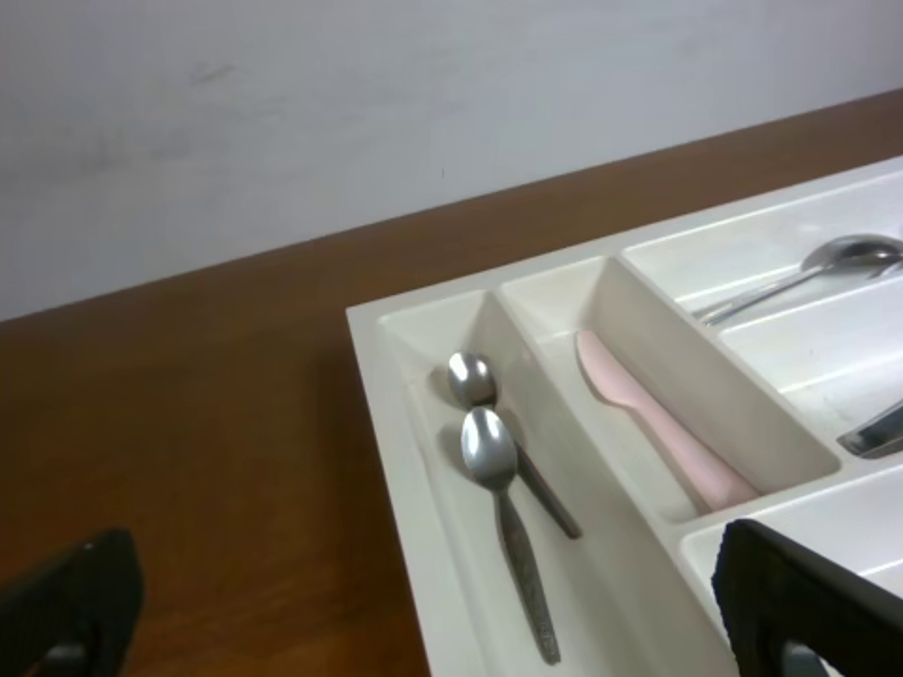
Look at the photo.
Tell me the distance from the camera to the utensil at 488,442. About 0.317 metres from the camera.
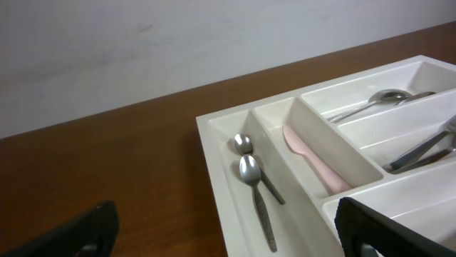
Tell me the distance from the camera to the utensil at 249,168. About 0.317 metres from the camera.
